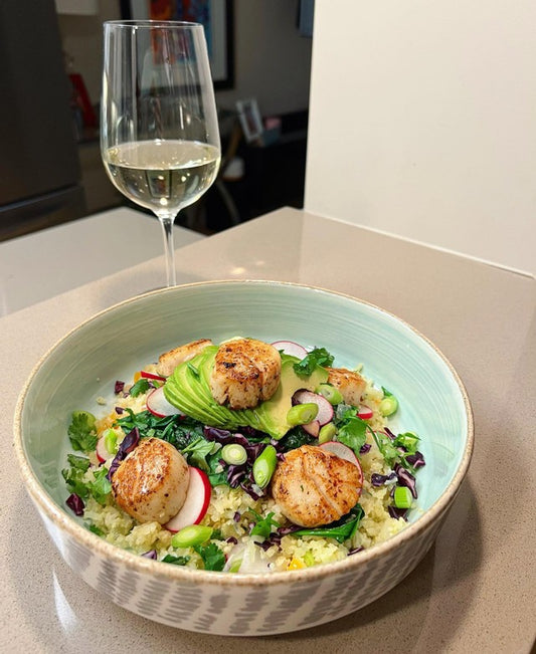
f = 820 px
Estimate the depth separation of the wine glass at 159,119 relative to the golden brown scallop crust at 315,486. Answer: approximately 13.3 cm
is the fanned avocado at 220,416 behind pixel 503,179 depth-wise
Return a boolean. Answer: false
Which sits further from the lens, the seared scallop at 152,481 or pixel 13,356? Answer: pixel 13,356
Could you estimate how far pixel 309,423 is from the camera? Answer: approximately 39.7 cm
